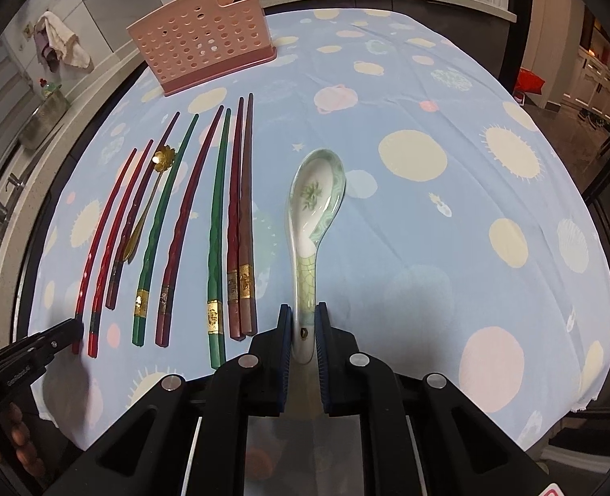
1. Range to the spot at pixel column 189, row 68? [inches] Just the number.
10.3
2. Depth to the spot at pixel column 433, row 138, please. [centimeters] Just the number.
16.6
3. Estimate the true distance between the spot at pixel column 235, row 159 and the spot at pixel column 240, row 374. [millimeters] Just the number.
166
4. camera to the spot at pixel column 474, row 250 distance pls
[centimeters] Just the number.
12.5
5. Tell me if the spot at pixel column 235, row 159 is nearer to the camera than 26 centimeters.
Yes
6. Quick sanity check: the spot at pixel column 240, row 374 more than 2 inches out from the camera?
Yes
